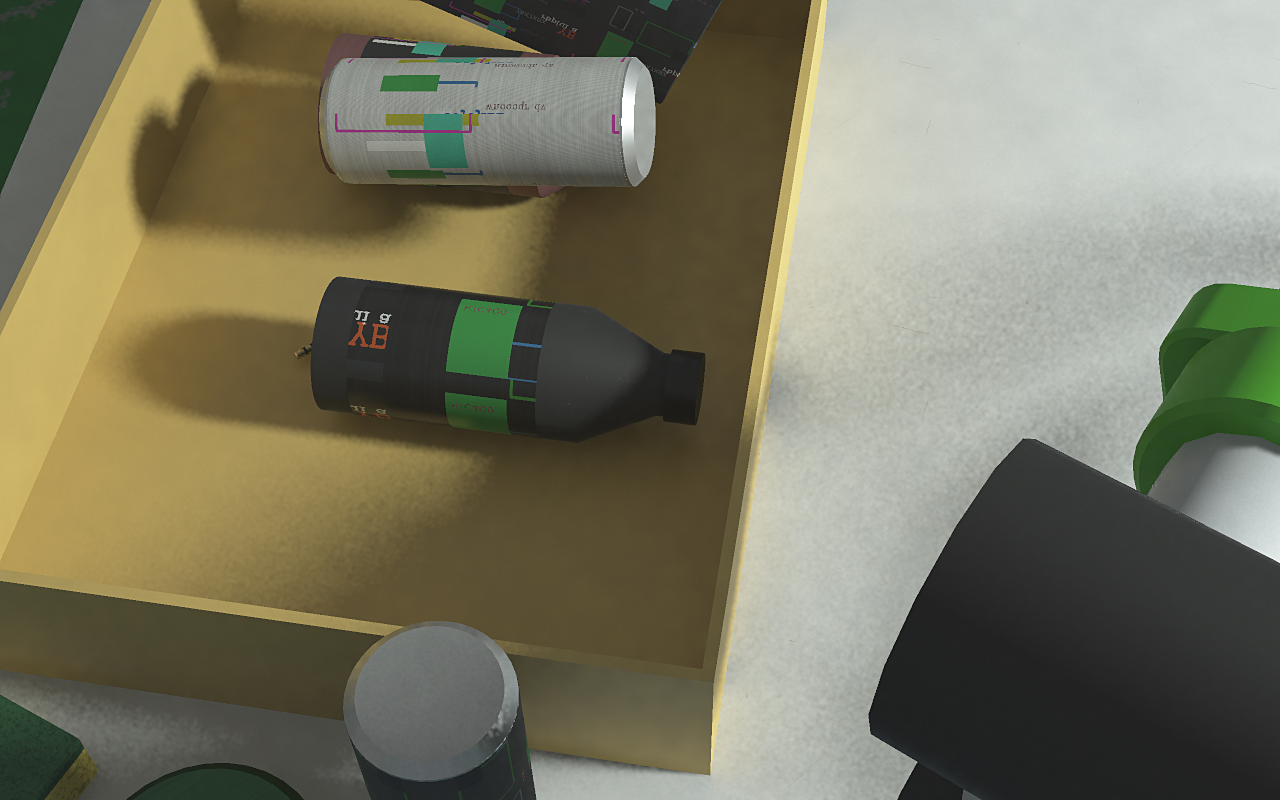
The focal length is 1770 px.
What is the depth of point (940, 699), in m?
0.336
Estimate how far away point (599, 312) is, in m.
0.720
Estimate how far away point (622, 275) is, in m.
0.794
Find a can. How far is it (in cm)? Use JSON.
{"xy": [489, 121], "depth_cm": 71.7}
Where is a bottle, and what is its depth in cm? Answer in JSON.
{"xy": [492, 363], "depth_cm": 70.2}
